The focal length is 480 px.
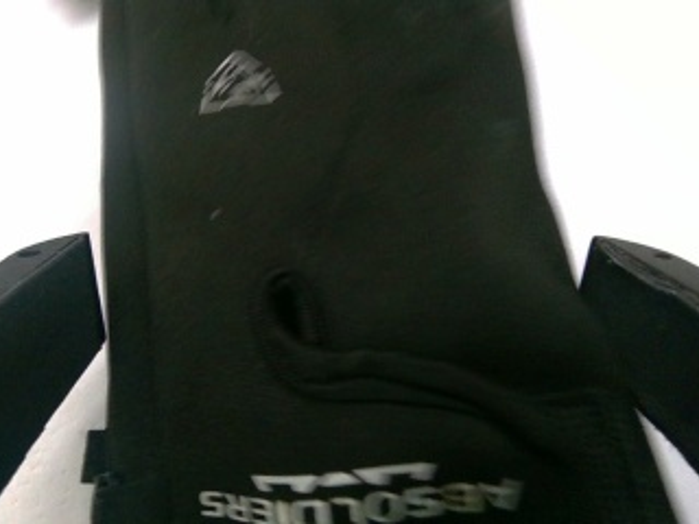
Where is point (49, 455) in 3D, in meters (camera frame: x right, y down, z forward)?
(-0.063, 0.040, 0.093)

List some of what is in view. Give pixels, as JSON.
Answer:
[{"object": "black glove", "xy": [335, 271]}]

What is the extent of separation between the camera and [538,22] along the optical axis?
143 millimetres

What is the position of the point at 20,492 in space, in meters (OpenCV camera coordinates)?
(-0.071, 0.050, 0.095)

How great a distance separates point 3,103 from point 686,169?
0.187m

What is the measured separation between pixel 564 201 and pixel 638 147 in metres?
0.027

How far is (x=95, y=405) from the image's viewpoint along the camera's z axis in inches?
3.60

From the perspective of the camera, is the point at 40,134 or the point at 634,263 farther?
the point at 40,134

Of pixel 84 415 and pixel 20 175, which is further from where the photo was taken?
pixel 20 175

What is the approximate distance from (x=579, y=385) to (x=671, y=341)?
13mm

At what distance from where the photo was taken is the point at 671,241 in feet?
0.406

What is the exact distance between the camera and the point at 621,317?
0.247 feet

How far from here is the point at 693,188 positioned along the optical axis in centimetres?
12.9

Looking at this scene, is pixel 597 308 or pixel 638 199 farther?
pixel 638 199

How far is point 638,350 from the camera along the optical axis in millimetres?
73

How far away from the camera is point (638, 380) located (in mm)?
73

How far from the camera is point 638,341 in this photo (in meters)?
0.073

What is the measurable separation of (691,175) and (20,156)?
0.178 m
